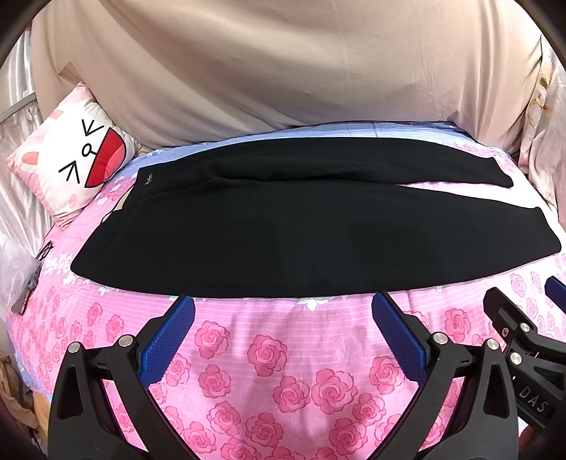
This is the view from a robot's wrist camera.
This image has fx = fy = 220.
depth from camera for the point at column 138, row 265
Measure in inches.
~9.6 in.
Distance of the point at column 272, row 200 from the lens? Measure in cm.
~29.4 cm.
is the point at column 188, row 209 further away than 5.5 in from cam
Yes.
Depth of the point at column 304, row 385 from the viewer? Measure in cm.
~14.3 cm.
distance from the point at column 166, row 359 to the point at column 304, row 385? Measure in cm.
~12.0 cm.
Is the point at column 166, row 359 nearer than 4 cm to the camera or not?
No.
